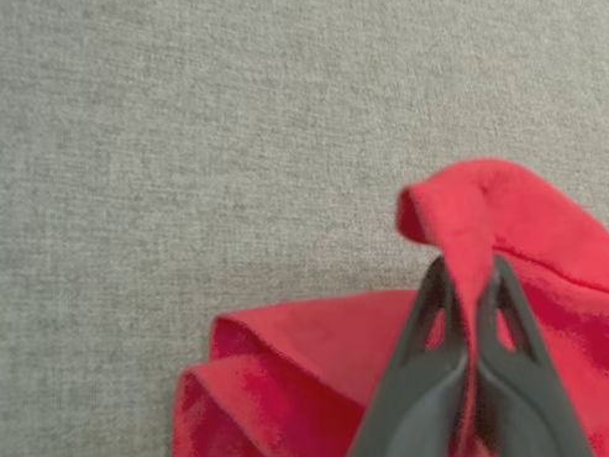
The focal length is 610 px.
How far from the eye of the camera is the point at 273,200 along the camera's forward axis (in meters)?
0.171

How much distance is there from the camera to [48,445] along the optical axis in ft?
0.446

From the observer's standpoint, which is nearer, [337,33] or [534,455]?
[534,455]

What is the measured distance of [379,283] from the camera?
0.561 feet

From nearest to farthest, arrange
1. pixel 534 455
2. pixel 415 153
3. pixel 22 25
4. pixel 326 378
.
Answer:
pixel 534 455 → pixel 326 378 → pixel 22 25 → pixel 415 153

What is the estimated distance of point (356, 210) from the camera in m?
0.178

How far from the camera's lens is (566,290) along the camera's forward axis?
11.3 centimetres

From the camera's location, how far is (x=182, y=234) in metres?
0.160

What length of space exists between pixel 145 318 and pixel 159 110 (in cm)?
5.6

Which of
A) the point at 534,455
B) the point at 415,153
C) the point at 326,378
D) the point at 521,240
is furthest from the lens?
the point at 415,153

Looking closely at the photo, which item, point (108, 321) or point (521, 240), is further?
point (108, 321)

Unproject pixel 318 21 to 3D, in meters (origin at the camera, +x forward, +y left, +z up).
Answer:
(0.202, -0.005, 0.068)

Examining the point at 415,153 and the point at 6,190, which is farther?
the point at 415,153

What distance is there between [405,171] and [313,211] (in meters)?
0.036

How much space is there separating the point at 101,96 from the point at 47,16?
2.6cm

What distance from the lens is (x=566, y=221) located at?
0.363 ft

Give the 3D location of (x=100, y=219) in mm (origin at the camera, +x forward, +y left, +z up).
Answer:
(155, 46, 2)

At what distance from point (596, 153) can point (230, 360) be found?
0.166m

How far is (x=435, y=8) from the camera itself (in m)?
0.225

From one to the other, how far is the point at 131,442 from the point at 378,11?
0.514 feet

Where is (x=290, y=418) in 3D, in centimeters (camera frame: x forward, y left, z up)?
(13.4, 0.3, -4.1)

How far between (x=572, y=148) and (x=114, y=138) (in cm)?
16.0

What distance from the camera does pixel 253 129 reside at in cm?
17.8
